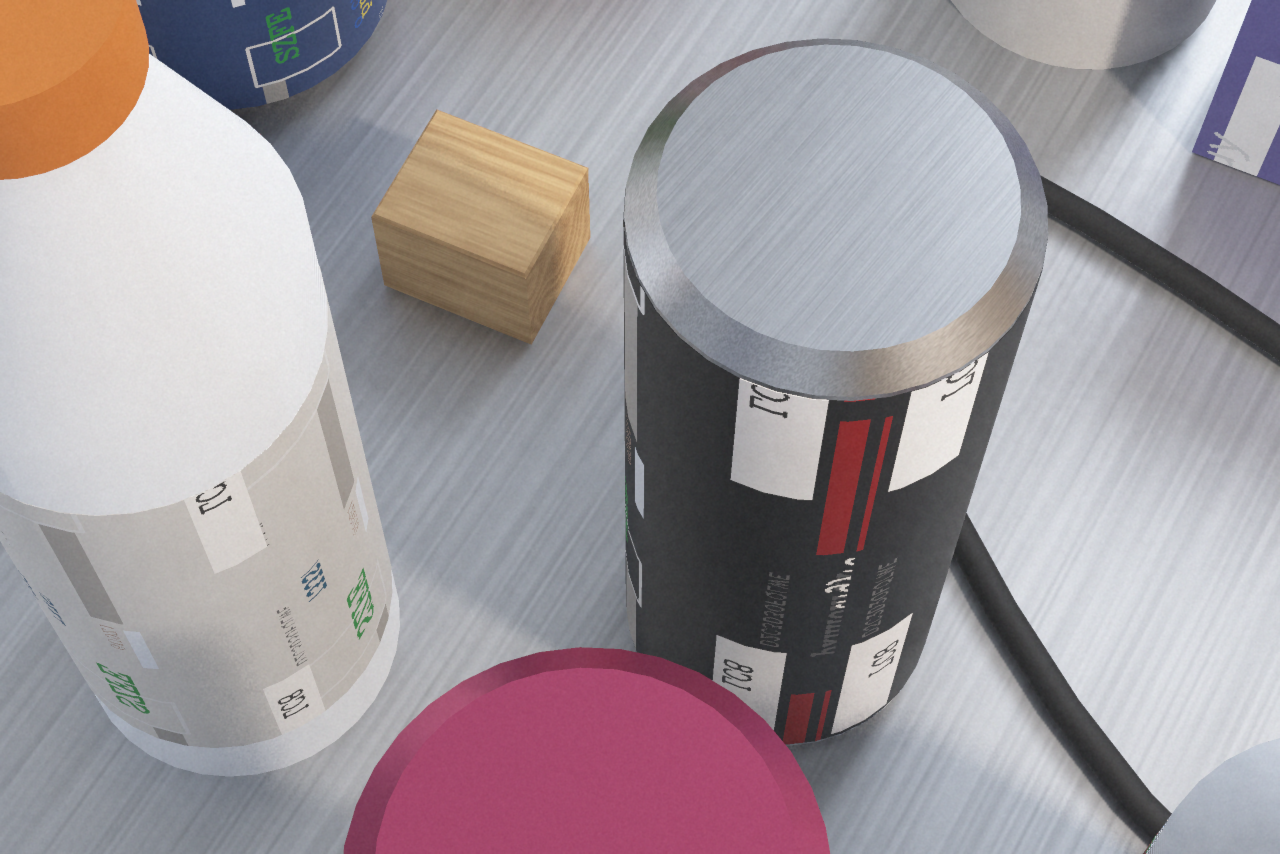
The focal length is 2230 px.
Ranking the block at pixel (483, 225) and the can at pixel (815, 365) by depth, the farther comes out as the block.
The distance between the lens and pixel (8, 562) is 39.8 cm.
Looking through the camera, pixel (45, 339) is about 25.9 cm away.
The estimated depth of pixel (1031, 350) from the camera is 41.8 cm.
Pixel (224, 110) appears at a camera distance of 28.0 cm.
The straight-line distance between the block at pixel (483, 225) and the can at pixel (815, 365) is 14.7 cm.
